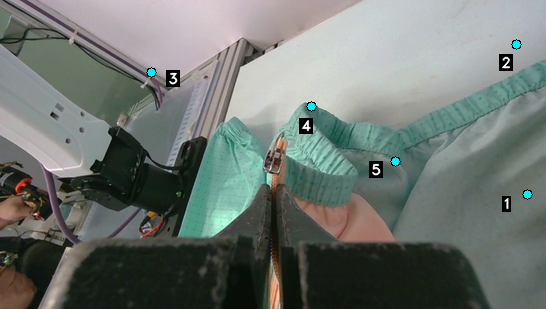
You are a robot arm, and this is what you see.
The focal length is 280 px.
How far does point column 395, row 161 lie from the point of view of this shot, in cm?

19 cm.

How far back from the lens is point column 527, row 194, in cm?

15 cm.

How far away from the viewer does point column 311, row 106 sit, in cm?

23 cm.

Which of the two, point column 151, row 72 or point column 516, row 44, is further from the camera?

Point column 151, row 72.

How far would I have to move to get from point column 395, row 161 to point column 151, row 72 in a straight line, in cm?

65 cm.

